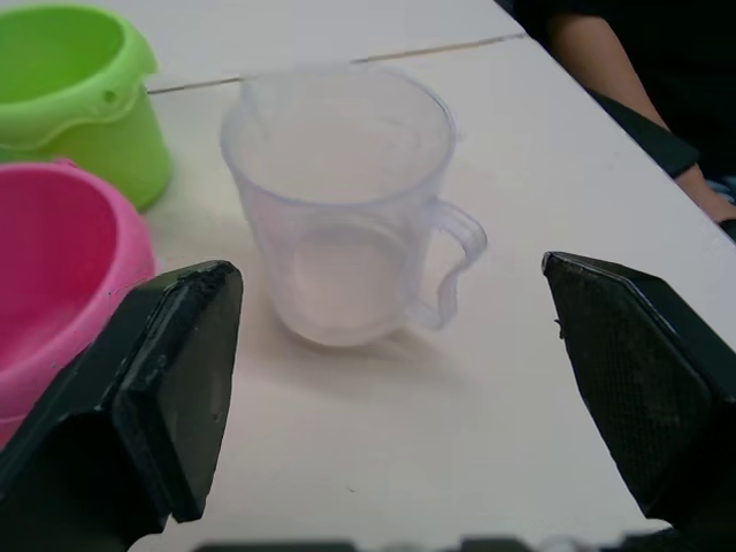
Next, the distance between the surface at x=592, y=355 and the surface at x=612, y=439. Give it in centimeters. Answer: 1.4
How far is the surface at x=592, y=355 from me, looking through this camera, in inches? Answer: 3.2
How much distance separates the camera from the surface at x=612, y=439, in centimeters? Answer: 7.5
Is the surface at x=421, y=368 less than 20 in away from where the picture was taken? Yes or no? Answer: yes
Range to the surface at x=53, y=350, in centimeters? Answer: 15.0
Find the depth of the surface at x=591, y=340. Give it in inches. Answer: 3.2
